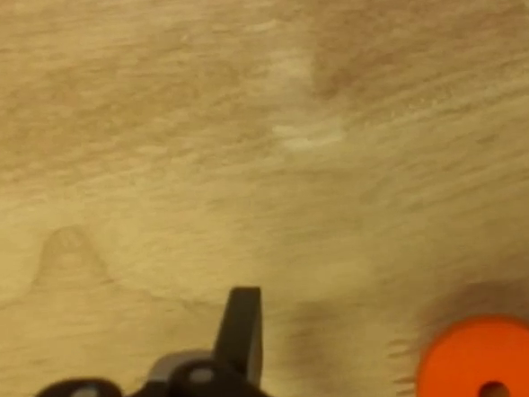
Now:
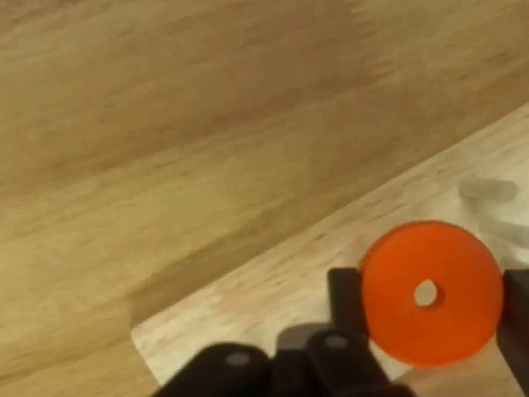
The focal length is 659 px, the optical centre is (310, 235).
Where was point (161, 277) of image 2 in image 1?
out of view
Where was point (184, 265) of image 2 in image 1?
out of view
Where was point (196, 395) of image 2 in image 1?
on the gripper
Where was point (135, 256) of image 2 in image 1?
out of view
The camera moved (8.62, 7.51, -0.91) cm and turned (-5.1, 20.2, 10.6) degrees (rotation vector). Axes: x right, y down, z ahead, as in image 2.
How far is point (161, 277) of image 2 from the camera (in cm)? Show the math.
In image 1: out of view, so can't triangulate
Estimated depth ≈ 19.7 cm
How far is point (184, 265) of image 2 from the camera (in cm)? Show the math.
In image 1: out of view, so can't triangulate
Estimated depth ≈ 19.8 cm
